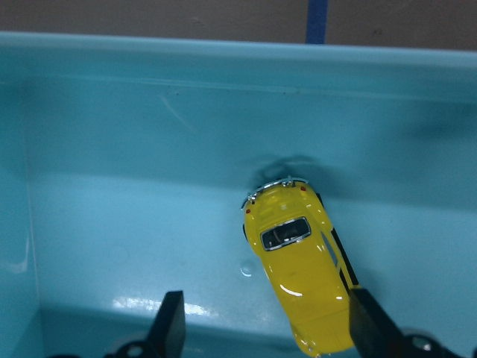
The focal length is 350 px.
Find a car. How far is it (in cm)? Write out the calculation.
Location: (288, 230)
Opposite edges: (271, 282), (342, 249)
Apparent span = √((342 − 271)² + (282 − 249)²) = 78 px
Actual span ≈ 4.1 cm
Distance from the camera = focal length × actual span ÷ apparent span = 350 × 4.1 ÷ 78 = 18.4 cm
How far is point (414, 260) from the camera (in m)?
0.204
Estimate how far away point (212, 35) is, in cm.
19.3
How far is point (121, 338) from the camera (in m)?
0.245
